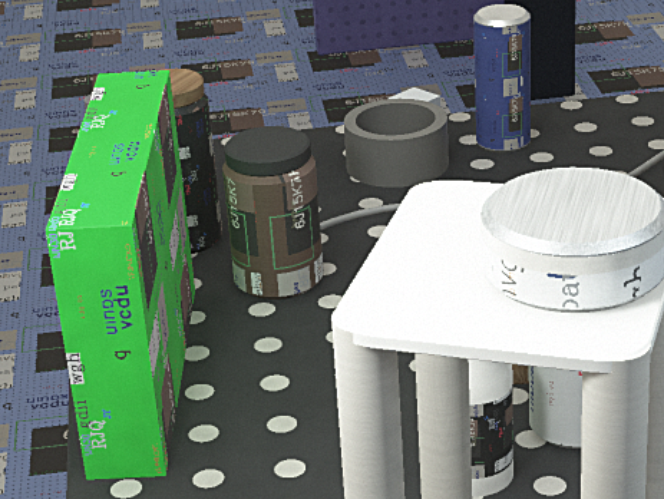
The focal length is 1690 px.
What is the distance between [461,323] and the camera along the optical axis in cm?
74.8

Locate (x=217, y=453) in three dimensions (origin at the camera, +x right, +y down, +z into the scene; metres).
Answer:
(-0.082, 0.147, 1.212)

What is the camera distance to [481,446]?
1.128 meters

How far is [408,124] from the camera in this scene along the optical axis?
1.645m

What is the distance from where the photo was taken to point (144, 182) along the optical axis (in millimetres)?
1164

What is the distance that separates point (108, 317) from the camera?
113.0cm

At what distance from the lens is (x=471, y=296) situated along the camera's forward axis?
0.770 meters

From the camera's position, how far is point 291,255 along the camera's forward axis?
54.51 inches

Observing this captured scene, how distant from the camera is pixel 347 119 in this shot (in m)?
1.609

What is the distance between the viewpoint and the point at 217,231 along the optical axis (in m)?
1.492

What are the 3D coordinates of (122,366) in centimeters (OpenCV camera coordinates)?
(-14.2, 7.9, 114.8)

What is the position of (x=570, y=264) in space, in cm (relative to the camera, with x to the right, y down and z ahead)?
(10.3, 0.7, 73.5)
